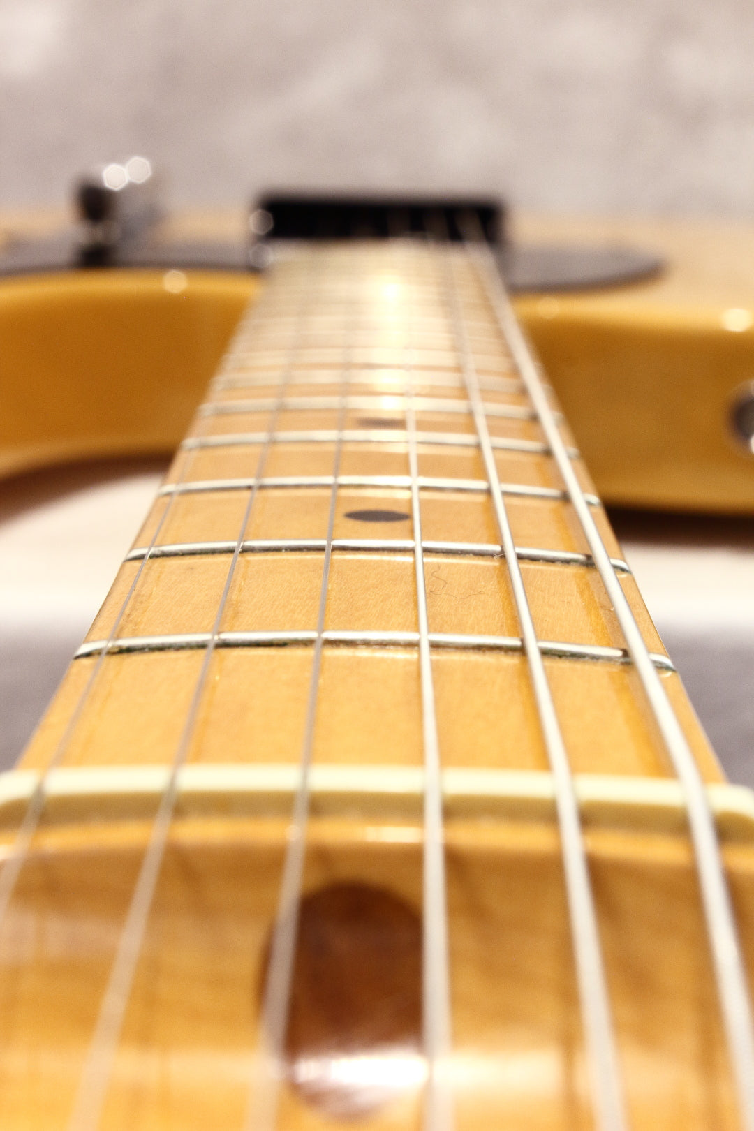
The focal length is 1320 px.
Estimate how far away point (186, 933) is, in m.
0.081
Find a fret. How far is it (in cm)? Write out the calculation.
Location: (365, 543)
Endpoints: (131, 550), (626, 563)
Apparent size = sqrt((626 - 131)^2 + (563 - 550)^2) = 495 px
Real size: about 4.2 cm
Depth = focal length * real size / apparent size = 1320 * 4.2 / 495 = 11.2 cm
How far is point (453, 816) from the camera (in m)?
0.083
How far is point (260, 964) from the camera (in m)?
0.080
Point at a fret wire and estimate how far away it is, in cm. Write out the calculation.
Location: (359, 637)
Endpoints: (83, 646), (670, 664)
Apparent size = sqrt((670 - 83)^2 + (664 - 646)^2) = 587 px
Real size: about 4.4 cm
Depth = focal length * real size / apparent size = 1320 * 4.4 / 587 = 9.9 cm
